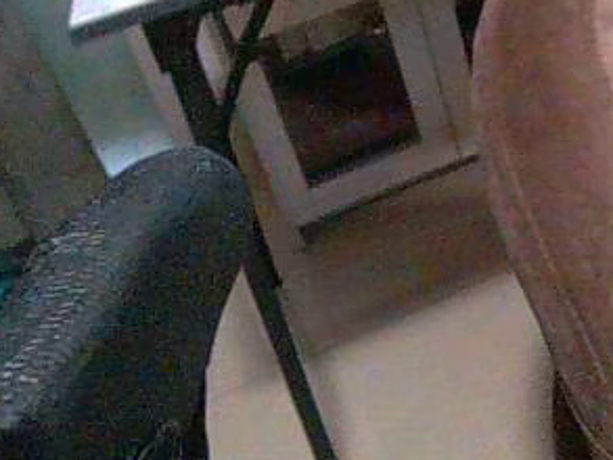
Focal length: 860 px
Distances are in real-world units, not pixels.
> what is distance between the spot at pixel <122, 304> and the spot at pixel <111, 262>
4 mm.
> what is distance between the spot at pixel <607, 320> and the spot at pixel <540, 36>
187 mm.
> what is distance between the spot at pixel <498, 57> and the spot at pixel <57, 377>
489 mm.
